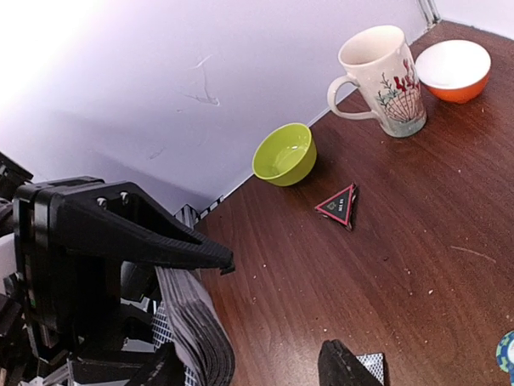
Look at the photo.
Input: As viewed from the wrist camera, by how much is the cream mug above or below the gripper's line, in mm? Tell me briefly.
Output: That's 123 millimeters up, gripper frame.
Input: Could you tell me how far to the left or right the cream mug is from the fingers, in mm? Tell me briefly.
Output: Roughly 153 millimeters to the right for the cream mug.
Input: Is the cream mug beyond where the jaws end up after a 200 millimeters advance along their pointing direction?
Output: yes
